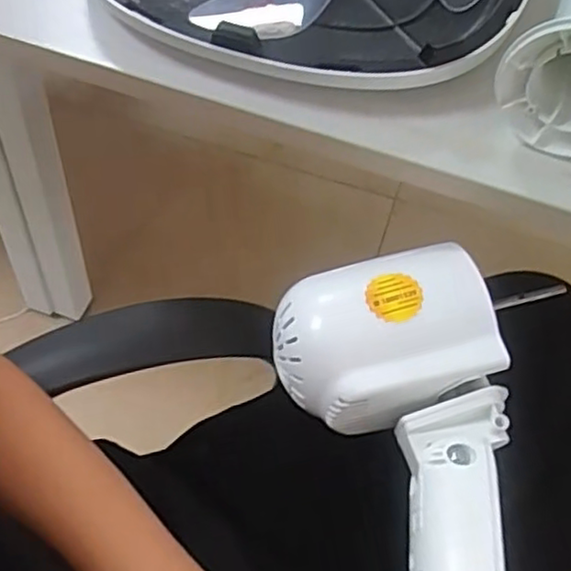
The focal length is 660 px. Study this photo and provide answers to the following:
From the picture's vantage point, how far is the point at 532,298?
0.520 metres

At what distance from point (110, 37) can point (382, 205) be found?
104.6 centimetres

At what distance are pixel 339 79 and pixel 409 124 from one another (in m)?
0.068

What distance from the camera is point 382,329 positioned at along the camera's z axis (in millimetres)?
445

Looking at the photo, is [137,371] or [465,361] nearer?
[465,361]

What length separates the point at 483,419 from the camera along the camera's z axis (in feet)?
1.486

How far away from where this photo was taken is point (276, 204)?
1.561 m

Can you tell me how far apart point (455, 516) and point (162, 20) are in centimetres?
39.7

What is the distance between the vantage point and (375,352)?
44.1 cm

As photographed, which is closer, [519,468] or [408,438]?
[408,438]

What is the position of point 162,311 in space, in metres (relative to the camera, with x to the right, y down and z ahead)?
(-0.096, 0.019, 0.528)

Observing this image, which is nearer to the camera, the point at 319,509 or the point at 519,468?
the point at 319,509

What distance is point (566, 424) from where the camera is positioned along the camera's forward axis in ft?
1.766

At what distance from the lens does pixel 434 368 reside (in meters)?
0.434

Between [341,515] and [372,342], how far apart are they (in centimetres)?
12.4

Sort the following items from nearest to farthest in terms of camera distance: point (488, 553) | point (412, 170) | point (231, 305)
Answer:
point (488, 553), point (412, 170), point (231, 305)

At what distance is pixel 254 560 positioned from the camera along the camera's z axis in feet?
1.508

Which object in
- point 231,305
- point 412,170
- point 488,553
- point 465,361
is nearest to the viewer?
point 488,553

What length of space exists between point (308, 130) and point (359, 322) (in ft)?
0.491

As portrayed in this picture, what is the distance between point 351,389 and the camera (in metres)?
0.438

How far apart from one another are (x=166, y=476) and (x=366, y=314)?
19.3 cm

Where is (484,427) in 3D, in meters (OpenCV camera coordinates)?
(0.136, 0.095, 0.449)

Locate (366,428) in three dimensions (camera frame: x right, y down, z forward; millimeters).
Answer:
(59, 101, 477)
